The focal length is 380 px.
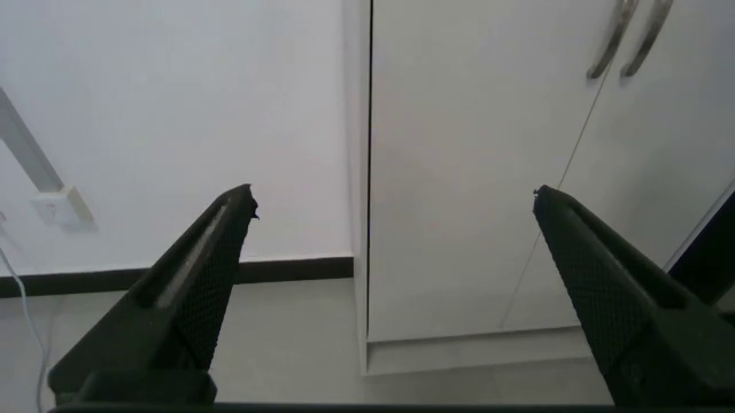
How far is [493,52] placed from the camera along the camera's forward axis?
31.9 centimetres

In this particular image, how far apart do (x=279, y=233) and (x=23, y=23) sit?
47.1 centimetres

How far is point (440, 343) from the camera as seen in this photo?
2.341 ft

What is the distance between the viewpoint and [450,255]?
0.48 meters

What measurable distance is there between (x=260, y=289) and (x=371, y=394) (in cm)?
31.1

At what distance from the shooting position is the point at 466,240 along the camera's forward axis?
0.47m

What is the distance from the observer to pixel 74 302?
0.77 meters

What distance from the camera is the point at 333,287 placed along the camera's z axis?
80.0 cm

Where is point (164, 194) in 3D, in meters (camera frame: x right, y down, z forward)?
(-0.351, -0.027, 0.658)

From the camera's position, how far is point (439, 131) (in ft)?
1.18

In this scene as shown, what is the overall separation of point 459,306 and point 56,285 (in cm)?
78.6

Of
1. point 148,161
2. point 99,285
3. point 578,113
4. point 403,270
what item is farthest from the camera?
point 99,285

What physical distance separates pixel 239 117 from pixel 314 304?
0.40 m

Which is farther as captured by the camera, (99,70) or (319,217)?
(319,217)

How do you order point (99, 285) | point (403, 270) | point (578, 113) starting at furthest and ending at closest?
point (99, 285)
point (403, 270)
point (578, 113)

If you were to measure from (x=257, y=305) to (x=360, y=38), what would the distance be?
24.26 inches

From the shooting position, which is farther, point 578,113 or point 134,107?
point 134,107

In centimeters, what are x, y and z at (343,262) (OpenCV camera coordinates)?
(-4.4, 10.9, 78.8)

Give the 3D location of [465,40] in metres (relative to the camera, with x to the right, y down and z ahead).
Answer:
(0.083, -0.140, 0.309)

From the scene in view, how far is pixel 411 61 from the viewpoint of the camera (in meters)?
0.31

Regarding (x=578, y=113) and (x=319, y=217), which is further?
(x=319, y=217)

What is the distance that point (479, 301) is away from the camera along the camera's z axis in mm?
563

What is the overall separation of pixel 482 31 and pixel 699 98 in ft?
0.80
